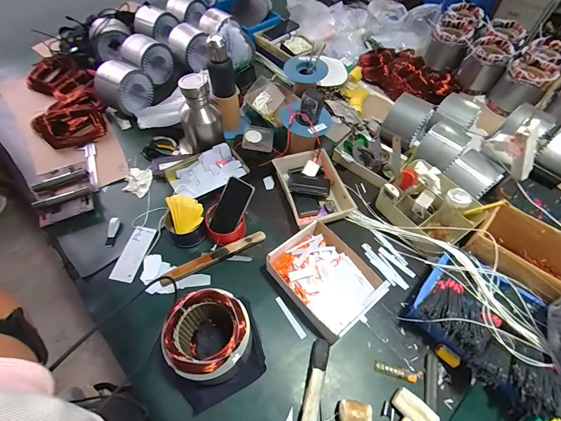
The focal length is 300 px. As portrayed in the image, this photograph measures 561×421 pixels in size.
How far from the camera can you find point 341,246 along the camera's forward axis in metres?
0.751

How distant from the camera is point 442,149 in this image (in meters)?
0.856

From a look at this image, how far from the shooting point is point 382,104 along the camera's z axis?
1.189 metres

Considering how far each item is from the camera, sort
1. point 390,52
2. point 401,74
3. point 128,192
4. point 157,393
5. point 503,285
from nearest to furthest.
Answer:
point 157,393, point 503,285, point 128,192, point 401,74, point 390,52

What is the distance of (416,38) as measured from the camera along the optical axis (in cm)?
139.7

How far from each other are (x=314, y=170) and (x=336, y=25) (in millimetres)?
815

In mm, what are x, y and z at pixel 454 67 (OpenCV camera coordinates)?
(732, -604, 1248)

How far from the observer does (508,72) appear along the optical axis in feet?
3.478

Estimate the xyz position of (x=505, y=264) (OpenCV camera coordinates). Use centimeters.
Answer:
(52.3, 12.6, 68.6)

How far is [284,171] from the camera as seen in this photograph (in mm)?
933

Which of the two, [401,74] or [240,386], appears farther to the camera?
[401,74]

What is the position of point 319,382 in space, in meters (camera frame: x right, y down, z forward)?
(0.079, 0.353, 0.609)

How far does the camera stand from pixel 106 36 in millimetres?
1077

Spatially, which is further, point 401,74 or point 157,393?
point 401,74

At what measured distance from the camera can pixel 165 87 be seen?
1.119m

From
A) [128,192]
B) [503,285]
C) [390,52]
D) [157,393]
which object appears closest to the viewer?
[157,393]

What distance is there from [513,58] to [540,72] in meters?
0.104

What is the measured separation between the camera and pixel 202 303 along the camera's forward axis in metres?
0.570

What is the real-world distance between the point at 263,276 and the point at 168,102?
707 millimetres

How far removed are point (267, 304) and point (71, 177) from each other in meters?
0.673

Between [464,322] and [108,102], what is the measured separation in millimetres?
1187

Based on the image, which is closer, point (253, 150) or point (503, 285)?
point (503, 285)

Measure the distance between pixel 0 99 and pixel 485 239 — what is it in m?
1.622
